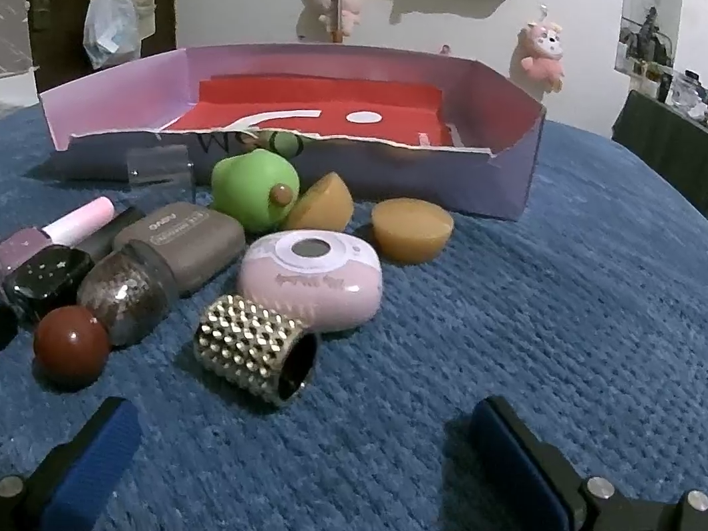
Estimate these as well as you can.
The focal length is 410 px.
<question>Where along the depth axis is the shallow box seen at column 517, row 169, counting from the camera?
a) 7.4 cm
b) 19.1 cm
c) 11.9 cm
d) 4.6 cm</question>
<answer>b)</answer>
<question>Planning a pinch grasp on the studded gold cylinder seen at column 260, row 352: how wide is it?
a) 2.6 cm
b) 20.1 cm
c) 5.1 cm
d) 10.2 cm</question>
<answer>a)</answer>
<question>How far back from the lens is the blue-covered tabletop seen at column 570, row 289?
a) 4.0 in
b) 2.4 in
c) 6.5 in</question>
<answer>c)</answer>
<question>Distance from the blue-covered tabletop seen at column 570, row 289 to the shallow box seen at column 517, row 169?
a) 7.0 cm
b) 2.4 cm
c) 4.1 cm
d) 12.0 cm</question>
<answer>a)</answer>
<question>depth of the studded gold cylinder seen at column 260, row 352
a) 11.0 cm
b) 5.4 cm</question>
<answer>a)</answer>
